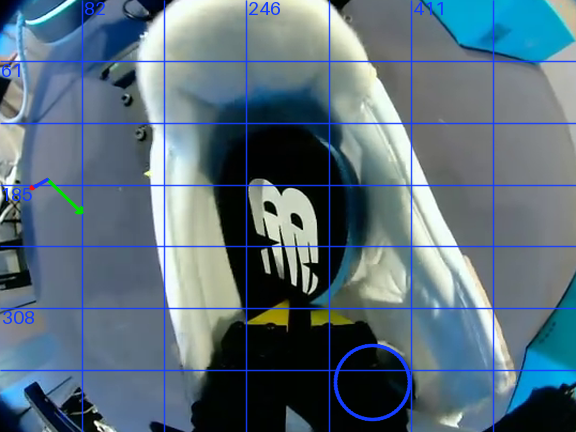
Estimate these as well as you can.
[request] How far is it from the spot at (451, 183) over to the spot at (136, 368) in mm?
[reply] about 325 mm
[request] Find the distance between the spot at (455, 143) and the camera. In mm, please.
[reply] about 140 mm
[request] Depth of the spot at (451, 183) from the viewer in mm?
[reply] about 140 mm
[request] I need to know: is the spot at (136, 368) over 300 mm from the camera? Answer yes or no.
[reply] no
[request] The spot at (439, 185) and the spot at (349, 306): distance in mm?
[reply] about 111 mm
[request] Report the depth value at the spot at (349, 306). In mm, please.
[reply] about 139 mm
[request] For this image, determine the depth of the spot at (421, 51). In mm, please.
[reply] about 141 mm
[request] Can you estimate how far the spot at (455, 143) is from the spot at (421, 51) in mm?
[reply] about 97 mm
